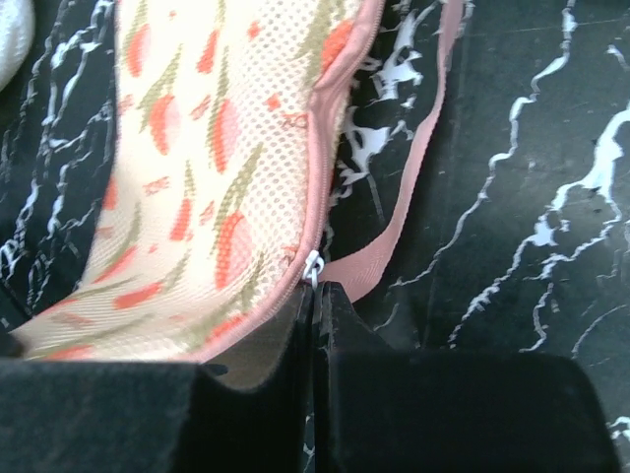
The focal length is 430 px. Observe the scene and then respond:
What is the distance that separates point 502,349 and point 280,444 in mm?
134

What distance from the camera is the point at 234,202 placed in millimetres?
165

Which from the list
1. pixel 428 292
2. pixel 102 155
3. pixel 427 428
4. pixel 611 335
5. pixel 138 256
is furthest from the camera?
pixel 102 155

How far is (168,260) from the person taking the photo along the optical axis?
0.211 meters

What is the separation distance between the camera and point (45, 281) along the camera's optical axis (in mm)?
331

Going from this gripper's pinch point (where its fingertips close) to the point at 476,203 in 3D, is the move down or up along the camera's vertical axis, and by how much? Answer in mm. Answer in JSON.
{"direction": "up", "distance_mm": 33}

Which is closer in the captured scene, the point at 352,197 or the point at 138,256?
the point at 352,197

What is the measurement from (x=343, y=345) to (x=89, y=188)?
0.922 ft

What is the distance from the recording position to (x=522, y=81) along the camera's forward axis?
0.561ft

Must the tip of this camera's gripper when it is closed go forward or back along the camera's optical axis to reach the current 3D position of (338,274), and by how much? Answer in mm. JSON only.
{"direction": "forward", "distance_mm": 52}

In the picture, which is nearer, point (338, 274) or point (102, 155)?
point (338, 274)

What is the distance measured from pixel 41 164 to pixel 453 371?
37.9 centimetres

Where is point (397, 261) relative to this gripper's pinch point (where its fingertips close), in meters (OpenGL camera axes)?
(0.038, 0.007, -0.047)

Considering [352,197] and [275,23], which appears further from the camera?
[352,197]

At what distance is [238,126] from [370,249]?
7.9 centimetres

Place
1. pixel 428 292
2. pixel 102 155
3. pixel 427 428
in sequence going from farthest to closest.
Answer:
1. pixel 102 155
2. pixel 428 292
3. pixel 427 428

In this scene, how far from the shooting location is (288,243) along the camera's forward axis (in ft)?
0.477

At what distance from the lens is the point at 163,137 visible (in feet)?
0.772

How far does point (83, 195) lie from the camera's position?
31.0 cm

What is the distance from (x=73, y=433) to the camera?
30mm

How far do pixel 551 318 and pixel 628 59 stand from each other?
103 mm

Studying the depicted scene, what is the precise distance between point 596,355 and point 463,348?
50 millimetres

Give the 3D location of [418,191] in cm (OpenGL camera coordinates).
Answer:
(4.7, 2.0, -19.2)

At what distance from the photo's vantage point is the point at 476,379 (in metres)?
0.032

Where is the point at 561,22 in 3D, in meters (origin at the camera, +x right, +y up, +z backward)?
(0.098, 0.085, -0.164)

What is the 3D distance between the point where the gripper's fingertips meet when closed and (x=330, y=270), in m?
0.055

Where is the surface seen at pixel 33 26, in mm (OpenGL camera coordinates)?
(-215, 161, -339)
